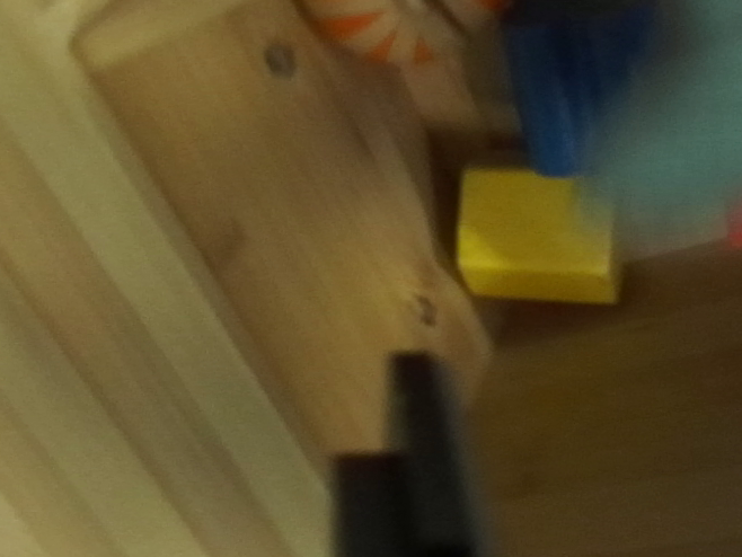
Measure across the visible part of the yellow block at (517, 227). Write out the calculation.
Actual span: about 4.1 cm
Edge pixels: (453, 224), (614, 232)
Apparent span = sqrt((614 - 453)^2 + (232 - 224)^2) = 161 px
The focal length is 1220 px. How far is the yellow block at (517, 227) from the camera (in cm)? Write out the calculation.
Distance = focal length * actual span / apparent span = 1220 * 4.1 / 161 = 31.1 cm
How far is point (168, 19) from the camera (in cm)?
19.0
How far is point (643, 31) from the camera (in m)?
0.271
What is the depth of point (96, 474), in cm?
25.5
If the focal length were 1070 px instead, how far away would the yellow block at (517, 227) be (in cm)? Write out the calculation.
Distance = focal length * actual span / apparent span = 1070 * 4.1 / 161 = 27.2 cm
